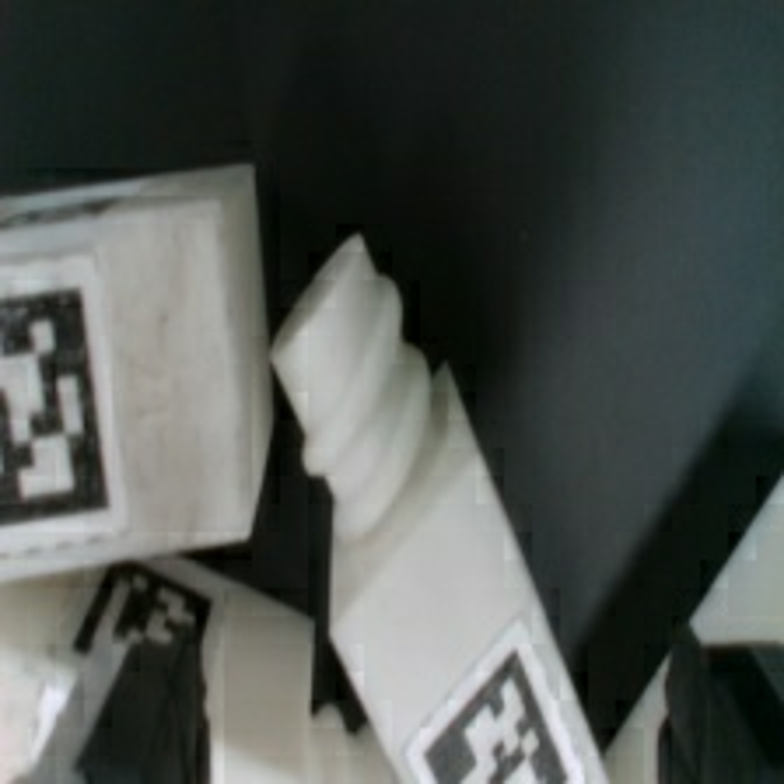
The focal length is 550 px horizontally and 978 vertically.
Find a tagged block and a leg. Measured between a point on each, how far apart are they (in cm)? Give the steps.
Tagged block: pixel (106, 351), depth ≈ 8.2 cm
Leg: pixel (404, 491), depth ≈ 9.5 cm
Gap across the image ≈ 4.6 cm
Depth gap = 9.5 - 8.2 = 1.3 cm
Total distance = √(gap across the image² + depth gap²) = √(4.6² + 1.3²) = 4.8 cm
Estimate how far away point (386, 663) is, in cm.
9.4
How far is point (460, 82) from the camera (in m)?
0.109
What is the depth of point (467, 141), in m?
0.111
